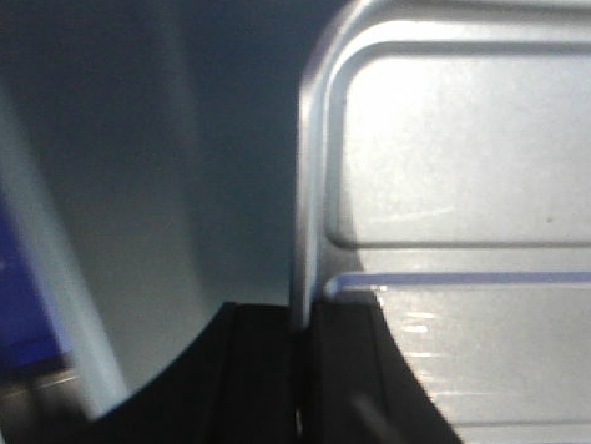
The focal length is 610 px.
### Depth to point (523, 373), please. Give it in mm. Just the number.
149

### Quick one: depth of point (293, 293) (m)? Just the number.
0.115

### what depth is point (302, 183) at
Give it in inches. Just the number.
4.6

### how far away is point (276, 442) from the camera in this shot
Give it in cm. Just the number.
7.9

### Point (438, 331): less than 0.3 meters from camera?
yes

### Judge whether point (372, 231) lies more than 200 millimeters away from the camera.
no

